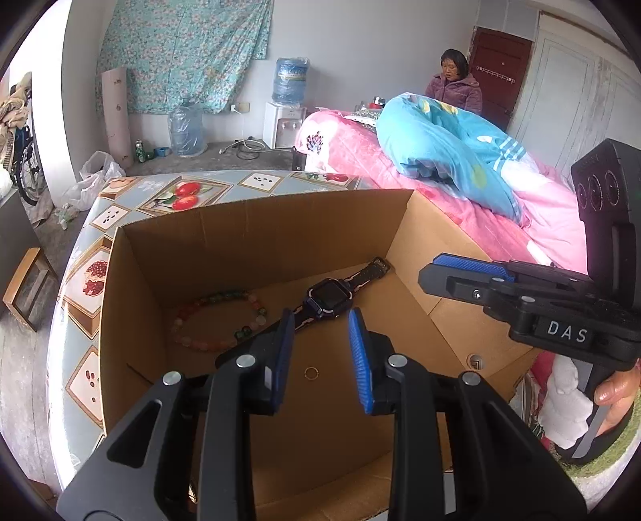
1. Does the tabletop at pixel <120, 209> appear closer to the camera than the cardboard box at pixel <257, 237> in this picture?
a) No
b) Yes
a
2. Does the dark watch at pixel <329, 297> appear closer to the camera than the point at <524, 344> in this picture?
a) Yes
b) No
b
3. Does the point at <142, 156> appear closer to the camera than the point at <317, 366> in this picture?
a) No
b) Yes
a
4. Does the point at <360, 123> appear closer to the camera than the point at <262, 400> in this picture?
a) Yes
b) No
b
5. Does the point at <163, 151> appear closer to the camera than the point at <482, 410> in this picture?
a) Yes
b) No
b
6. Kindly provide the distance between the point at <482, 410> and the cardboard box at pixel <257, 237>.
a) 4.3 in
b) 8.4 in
b
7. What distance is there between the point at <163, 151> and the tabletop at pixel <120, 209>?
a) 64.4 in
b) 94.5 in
a
